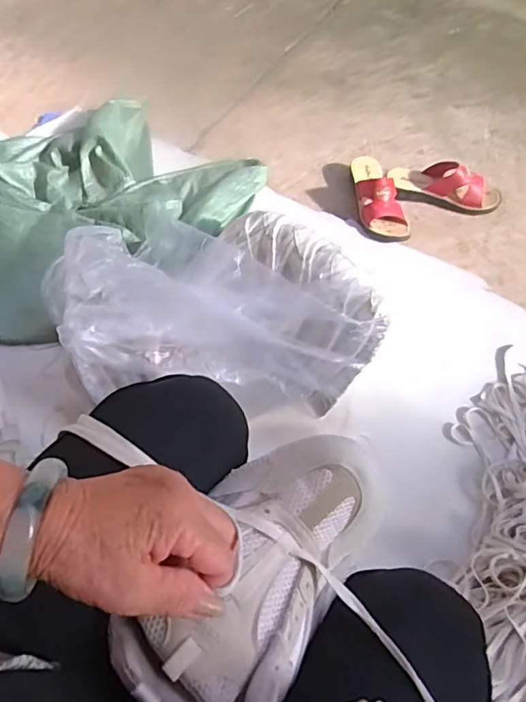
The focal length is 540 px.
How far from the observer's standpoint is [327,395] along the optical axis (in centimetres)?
77.4

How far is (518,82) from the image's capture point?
1.429 m

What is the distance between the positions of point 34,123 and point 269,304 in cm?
90.7

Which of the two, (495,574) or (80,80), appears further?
(80,80)

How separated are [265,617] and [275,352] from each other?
46.5cm

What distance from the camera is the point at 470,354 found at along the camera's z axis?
950 millimetres

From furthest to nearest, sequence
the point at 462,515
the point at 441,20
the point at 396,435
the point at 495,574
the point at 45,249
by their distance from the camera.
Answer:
the point at 441,20
the point at 45,249
the point at 396,435
the point at 462,515
the point at 495,574

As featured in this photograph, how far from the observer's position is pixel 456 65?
1473mm

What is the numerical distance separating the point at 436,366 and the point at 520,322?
195 millimetres

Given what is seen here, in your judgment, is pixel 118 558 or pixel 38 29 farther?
pixel 38 29

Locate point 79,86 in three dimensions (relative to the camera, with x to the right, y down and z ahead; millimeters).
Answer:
(-478, -689, 1413)

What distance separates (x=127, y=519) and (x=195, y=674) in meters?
0.123

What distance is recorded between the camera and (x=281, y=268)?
0.895 metres

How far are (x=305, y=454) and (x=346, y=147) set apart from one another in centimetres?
103.1

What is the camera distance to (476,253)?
3.594 feet

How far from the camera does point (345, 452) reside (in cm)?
39.5

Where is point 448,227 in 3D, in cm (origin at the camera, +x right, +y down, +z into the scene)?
(38.7, -25.6, 113.1)

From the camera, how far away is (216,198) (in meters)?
1.093

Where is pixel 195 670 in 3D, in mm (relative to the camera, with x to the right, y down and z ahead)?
(-39, 184, 313)

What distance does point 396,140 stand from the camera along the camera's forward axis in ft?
4.151

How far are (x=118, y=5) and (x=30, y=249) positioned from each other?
3.473 feet

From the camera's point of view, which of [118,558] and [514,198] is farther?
[514,198]

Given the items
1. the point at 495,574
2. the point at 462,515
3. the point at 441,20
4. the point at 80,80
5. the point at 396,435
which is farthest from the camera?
the point at 441,20
